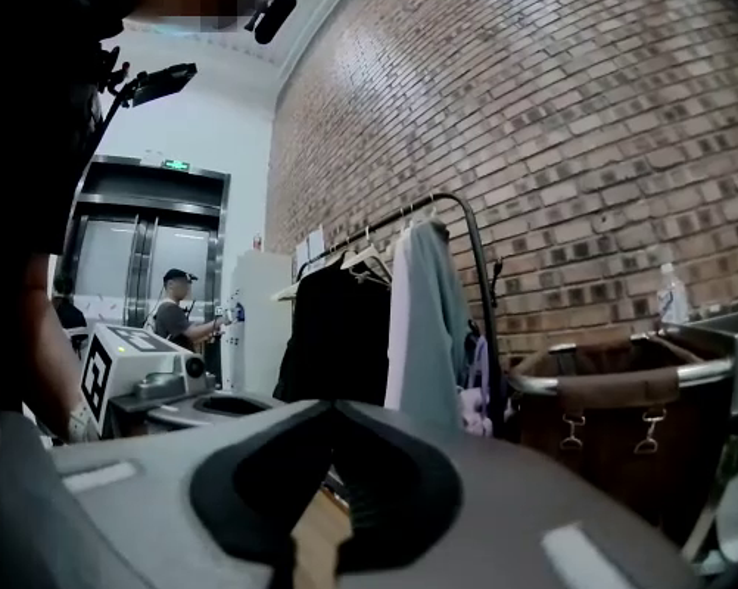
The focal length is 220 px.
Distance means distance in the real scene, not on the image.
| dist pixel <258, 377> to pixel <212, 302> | 4.4 ft. |
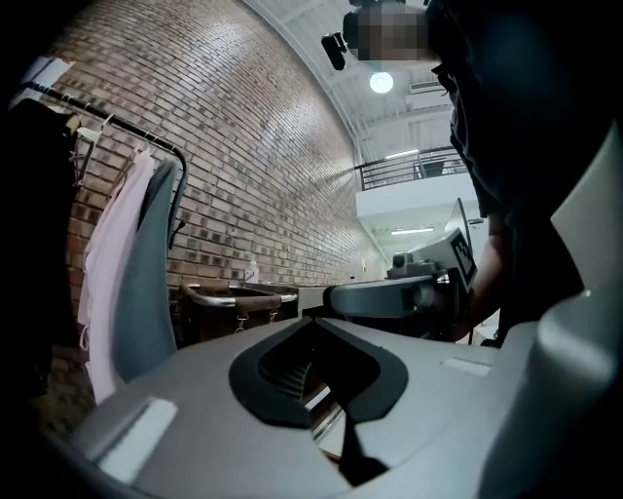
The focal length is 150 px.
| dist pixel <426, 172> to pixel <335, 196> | 7.9 ft. |
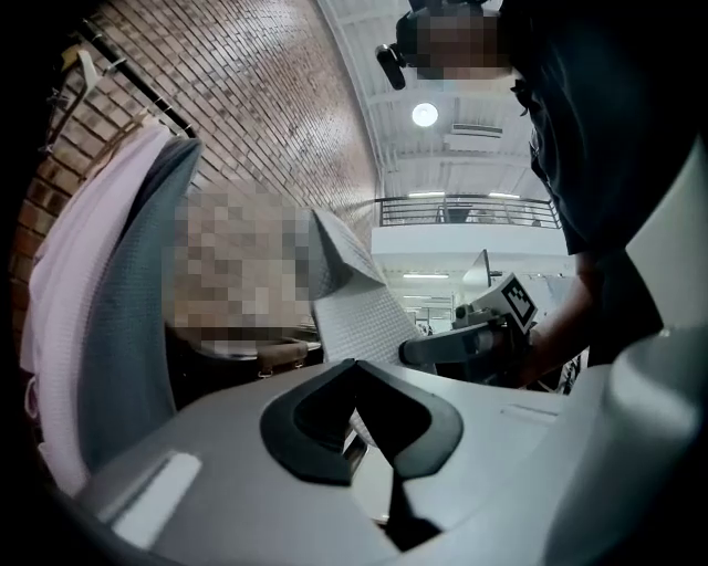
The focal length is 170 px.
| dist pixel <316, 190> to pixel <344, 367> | 4.8 ft. |
